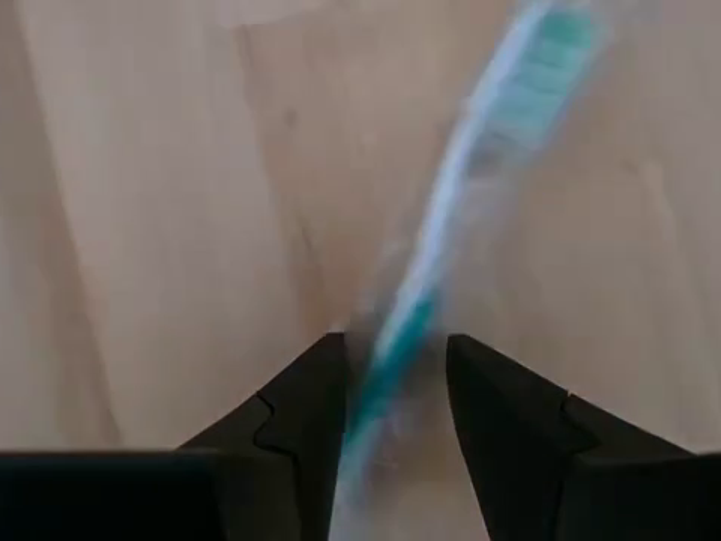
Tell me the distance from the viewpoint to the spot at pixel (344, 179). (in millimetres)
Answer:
117 millimetres.
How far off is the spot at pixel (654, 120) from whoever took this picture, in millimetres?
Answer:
123 millimetres.
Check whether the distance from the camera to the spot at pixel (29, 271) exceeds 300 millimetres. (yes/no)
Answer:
No.
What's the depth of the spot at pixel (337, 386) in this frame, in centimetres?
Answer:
8.9 centimetres.
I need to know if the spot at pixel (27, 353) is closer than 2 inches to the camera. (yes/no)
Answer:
No.
